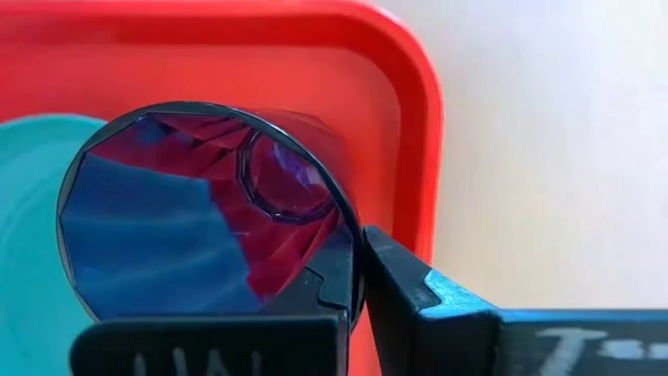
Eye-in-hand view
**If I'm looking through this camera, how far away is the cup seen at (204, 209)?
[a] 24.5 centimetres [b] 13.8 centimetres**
b

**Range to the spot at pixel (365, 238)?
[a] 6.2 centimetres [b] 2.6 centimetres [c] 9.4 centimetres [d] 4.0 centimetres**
c

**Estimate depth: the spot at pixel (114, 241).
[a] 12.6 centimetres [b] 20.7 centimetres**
a

